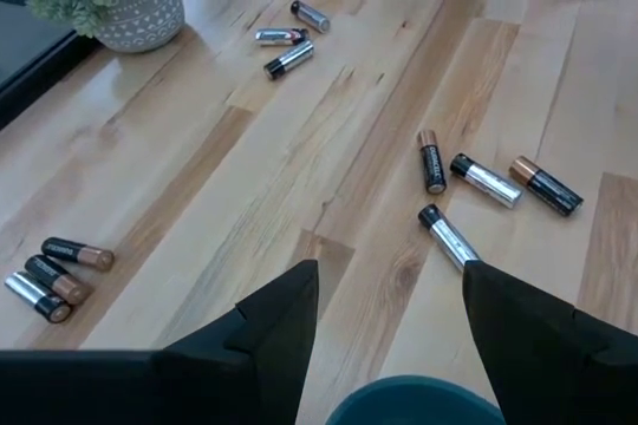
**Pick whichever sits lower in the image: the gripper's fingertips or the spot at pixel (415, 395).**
the spot at pixel (415, 395)

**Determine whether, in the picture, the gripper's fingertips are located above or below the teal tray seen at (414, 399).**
above

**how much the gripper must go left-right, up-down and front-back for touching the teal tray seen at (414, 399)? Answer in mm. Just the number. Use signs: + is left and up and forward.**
[-11, -54, 11]

